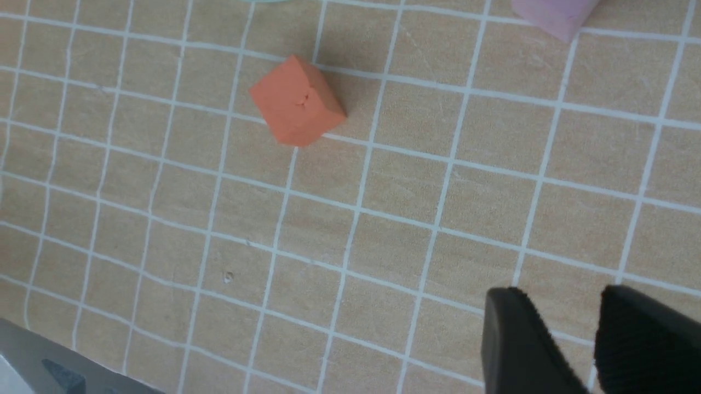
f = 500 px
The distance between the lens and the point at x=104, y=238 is 36.0 centimeters.
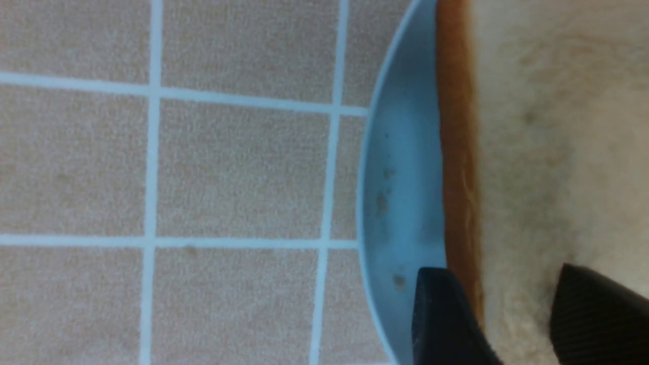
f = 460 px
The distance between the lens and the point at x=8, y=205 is 11.8 centimeters.
